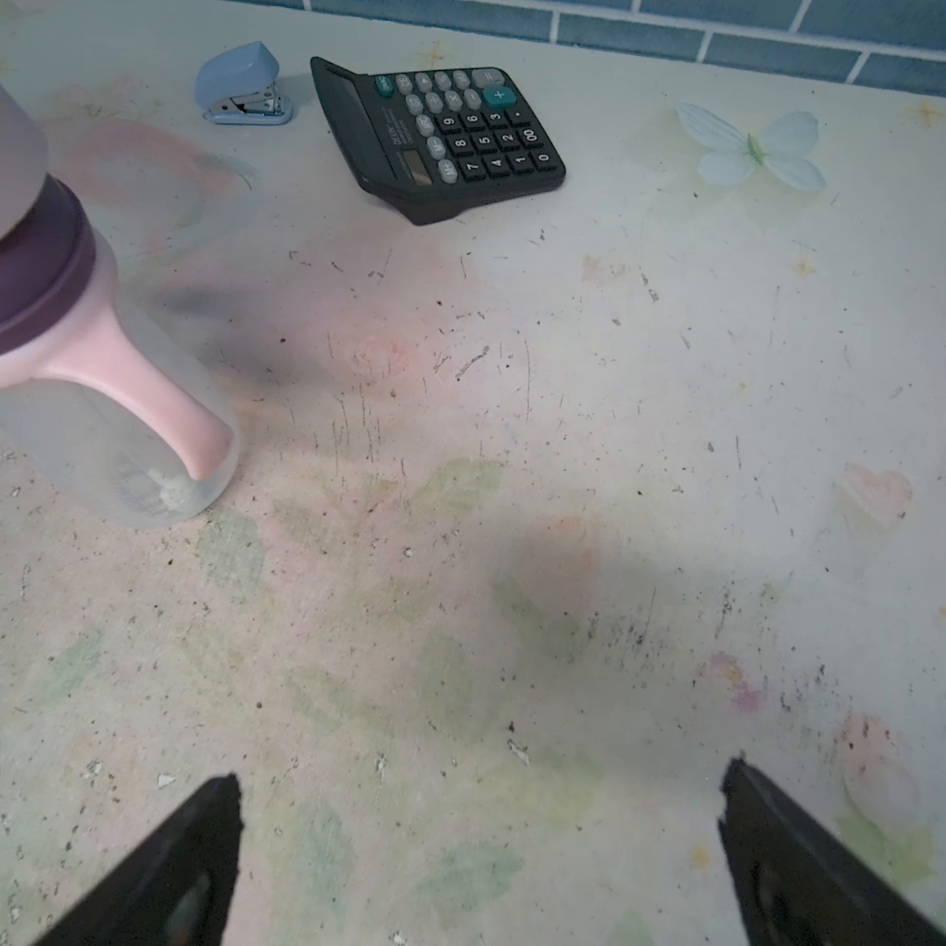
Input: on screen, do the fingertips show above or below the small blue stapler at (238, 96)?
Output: In the picture, the fingertips are below the small blue stapler at (238, 96).
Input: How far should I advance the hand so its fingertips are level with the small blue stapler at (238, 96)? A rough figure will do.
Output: The small blue stapler at (238, 96): 39 centimeters.
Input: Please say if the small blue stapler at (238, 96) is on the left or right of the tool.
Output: I'm going with left.
